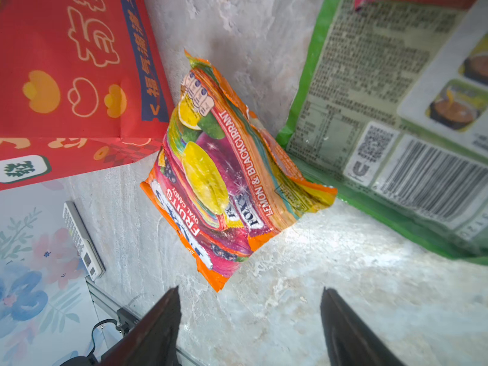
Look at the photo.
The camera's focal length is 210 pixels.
<question>quick one: does the bag at (225, 184) move right or left to get to the green packet at (416, 126)?
[A] left
[B] right</question>
<answer>B</answer>
<question>versus the bag at (225, 184), is the green packet at (416, 126) farther or closer in camera depth?
[A] closer
[B] farther</question>
<answer>A</answer>
<question>Which way in the image, up or down, should the robot move the bag at (225, 184) to put it at the green packet at (416, 126)?
[A] down
[B] up</question>
<answer>B</answer>
